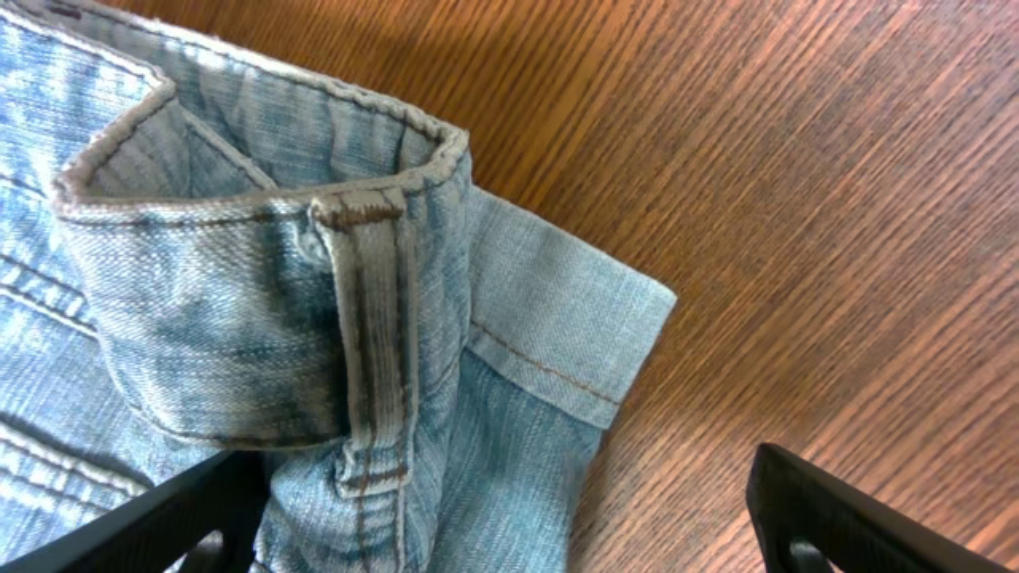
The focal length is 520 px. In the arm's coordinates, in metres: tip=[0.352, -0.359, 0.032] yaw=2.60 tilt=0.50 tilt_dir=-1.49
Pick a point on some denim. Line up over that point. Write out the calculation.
Denim: pixel (281, 296)
Spot straight below the gripper: (538, 429)
Offset right in the image ≈ -0.021 m
Offset up in the image ≈ 0.033 m
Image right, in the arm's axes = (cos(yaw), sin(yaw)) = (cos(2.60), sin(2.60)) = (-0.857, 0.516)
Image up, in the arm's axes = (-sin(yaw), cos(yaw)) = (-0.516, -0.857)
Move = offset right × image right + offset up × image up = -0.021 × (-0.857, 0.516) + 0.033 × (-0.516, -0.857) = (0.001, -0.039) m
Goal = tip + move = (0.352, -0.359) + (0.001, -0.039) = (0.353, -0.398) m
Distance to move = √(0.001² + (-0.039)²) = 0.039 m
Already lined up (within 0.02 m)? 0.039 ≥ 0.02, so no
